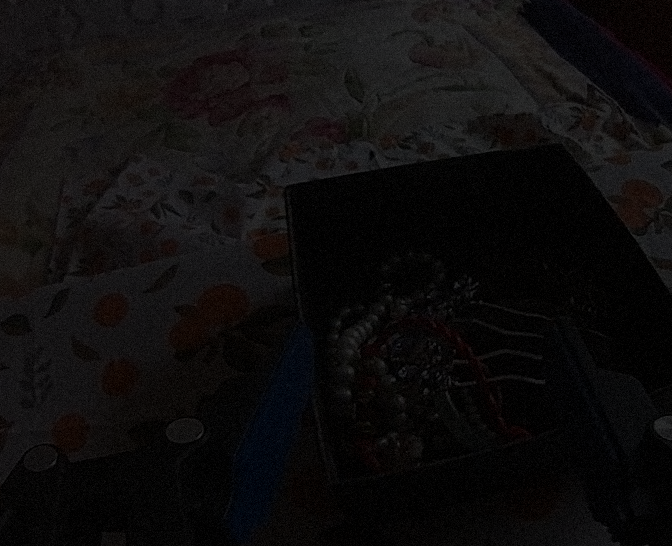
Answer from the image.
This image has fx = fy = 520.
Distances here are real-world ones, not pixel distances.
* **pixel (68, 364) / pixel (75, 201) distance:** 0.609 metres.
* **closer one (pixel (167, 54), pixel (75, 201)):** Pixel (75, 201).
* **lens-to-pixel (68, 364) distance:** 0.235 metres.
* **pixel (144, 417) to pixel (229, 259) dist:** 0.096 metres.
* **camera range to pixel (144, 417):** 0.213 metres.
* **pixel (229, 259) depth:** 0.269 metres.
